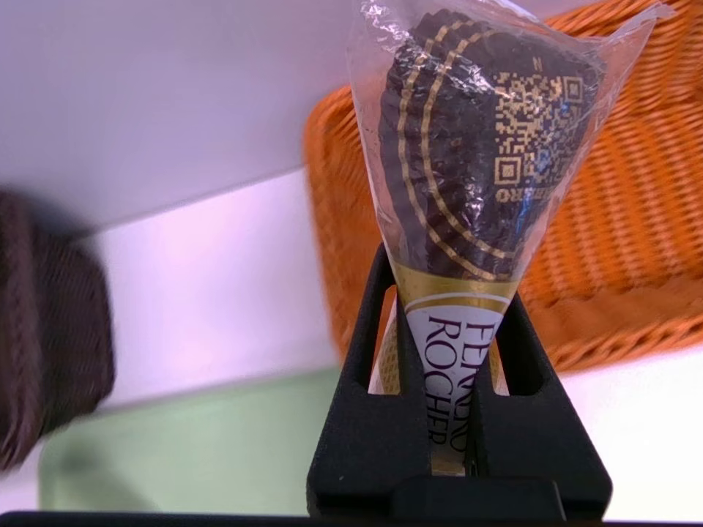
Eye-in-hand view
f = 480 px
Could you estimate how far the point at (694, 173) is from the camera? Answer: 29.4 centimeters
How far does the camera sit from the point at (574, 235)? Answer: 31.1 centimeters
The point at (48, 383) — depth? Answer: 33.0 centimeters
